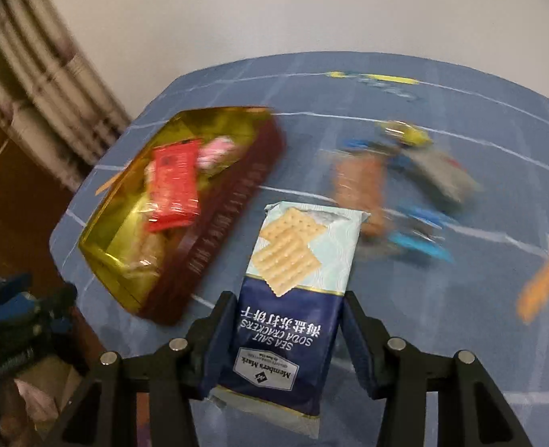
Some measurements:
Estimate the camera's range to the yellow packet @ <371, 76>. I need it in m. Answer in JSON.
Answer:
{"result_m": 0.322}
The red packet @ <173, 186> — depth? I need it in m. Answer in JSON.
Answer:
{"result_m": 0.256}
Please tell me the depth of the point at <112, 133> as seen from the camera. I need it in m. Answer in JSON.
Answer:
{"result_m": 0.907}
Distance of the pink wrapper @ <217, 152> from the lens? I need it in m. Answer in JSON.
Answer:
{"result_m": 0.278}
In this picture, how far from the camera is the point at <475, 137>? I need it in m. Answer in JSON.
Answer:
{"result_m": 0.206}
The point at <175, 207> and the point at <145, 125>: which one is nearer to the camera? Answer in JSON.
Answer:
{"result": "point at <175, 207>"}
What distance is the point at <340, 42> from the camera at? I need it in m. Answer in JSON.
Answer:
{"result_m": 0.386}
